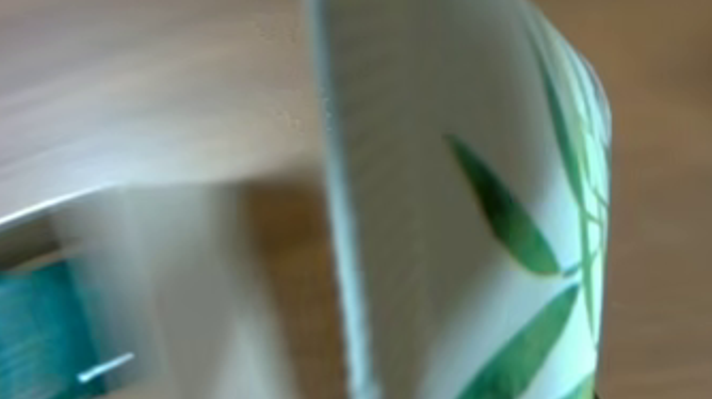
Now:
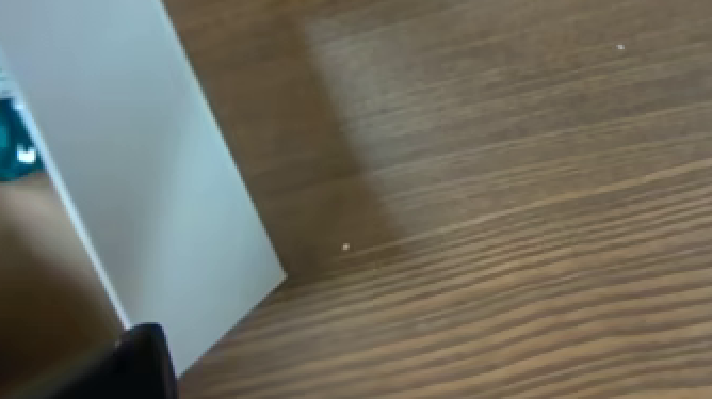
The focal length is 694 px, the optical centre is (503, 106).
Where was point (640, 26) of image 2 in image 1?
[647, 293]
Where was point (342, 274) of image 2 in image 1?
out of view
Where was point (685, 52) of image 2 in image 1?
[686, 318]
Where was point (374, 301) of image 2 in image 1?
out of view
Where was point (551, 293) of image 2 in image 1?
out of view
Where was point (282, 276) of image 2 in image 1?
out of view
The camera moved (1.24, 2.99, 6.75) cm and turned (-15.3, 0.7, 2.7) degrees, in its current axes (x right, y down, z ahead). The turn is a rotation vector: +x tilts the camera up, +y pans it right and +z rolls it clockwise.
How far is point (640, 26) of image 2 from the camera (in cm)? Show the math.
Match in image 1: (647, 293)
Lens distortion: small
With the camera's turn undone = (647, 293) rotated by (15.3, -0.7, -2.7) degrees = (638, 97)
Parallax in y = 97 - 26 = 71 px
Pixels from centre = 97 - 106 = -9 px
Depth = (focal length * move down - pixels from centre * move ahead) / parallax = (694 * 2.99 - (-9) * 6.75) / 71 = (2075.06 - (-60.75)) / 71 = 2135.81 / 71 = 30.1 cm
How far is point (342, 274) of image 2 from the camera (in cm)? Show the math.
Match in image 1: out of view, so can't triangulate
Depth by eye ≈ 33.9 cm
